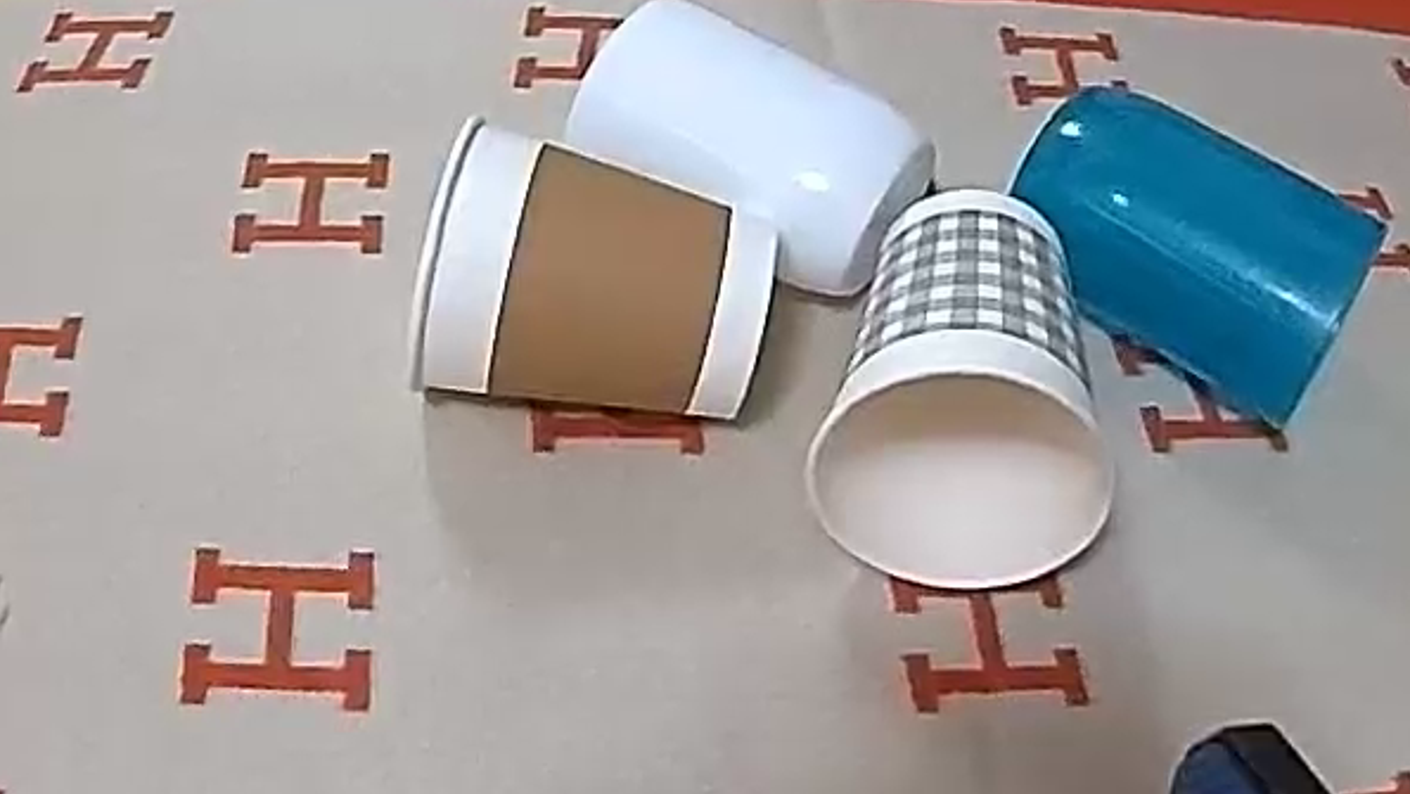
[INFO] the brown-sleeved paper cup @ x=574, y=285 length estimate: 8.5 cm.
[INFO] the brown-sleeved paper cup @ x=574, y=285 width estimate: 6.0 cm.
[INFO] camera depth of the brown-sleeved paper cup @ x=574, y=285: 35.6 cm.
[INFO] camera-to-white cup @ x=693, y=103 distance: 40.4 cm.
